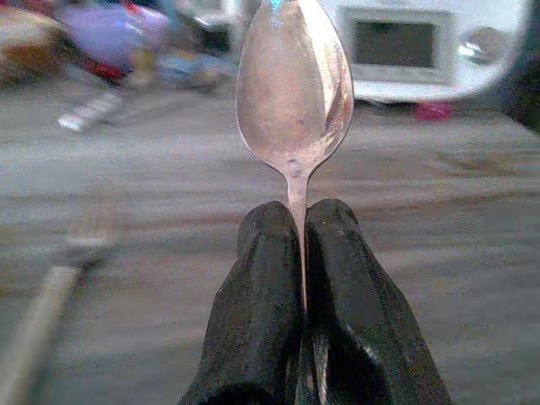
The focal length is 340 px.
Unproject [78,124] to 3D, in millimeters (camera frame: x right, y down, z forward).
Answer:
(-182, -71, 324)

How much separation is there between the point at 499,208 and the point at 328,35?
19.3cm

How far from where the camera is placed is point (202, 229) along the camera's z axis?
0.685ft

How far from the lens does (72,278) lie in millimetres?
174

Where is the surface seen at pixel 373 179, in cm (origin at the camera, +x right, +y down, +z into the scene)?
(8.2, -1.5, 26.3)

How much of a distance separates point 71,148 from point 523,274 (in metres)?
0.341

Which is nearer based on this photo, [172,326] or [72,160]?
[172,326]

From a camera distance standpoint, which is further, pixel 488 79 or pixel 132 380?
pixel 488 79

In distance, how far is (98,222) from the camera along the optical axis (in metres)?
0.210

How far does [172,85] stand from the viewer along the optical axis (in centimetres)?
43.1

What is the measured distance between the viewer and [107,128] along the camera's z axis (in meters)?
0.328

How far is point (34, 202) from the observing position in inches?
8.95

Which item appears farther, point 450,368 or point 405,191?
point 405,191

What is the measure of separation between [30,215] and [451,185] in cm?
29.5

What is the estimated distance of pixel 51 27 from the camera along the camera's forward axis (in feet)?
1.380

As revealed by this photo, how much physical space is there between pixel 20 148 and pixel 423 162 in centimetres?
34.7

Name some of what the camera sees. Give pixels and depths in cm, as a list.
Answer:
- spoon (294,84): 11.8 cm

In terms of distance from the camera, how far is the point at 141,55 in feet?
1.444
